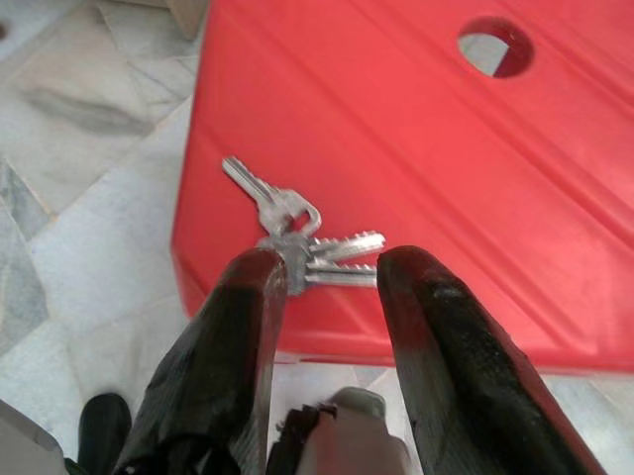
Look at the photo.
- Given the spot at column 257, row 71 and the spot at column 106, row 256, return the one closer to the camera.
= spot at column 257, row 71
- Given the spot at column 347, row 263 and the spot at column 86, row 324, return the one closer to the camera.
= spot at column 347, row 263
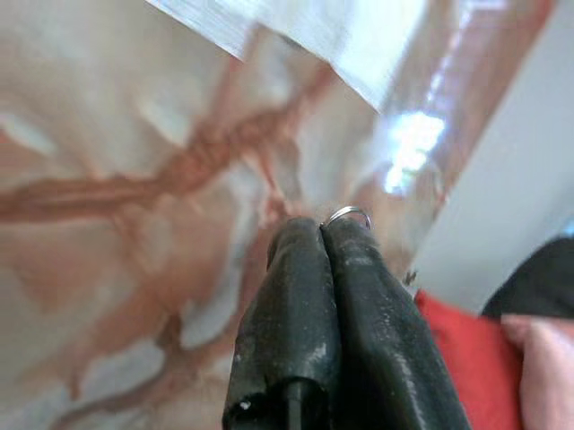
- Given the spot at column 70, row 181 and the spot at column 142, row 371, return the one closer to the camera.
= spot at column 70, row 181
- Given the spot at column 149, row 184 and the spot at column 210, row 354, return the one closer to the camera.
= spot at column 149, row 184
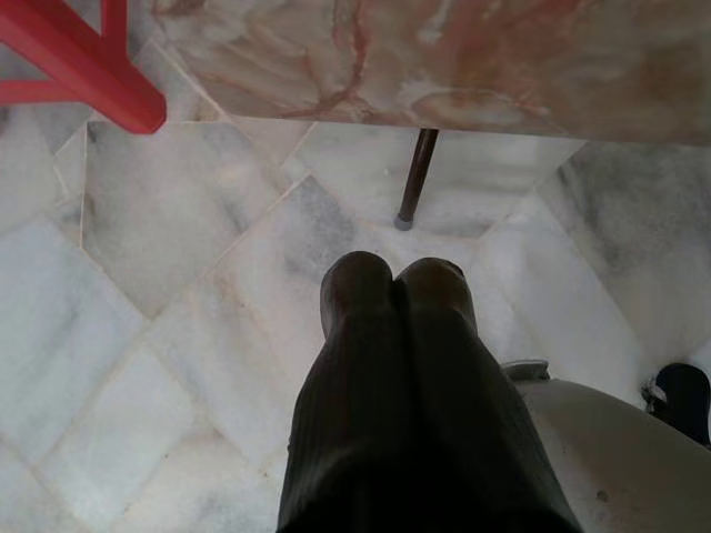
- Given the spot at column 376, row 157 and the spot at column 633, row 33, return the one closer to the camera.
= spot at column 633, row 33
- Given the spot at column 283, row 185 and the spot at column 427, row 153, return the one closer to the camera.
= spot at column 427, row 153
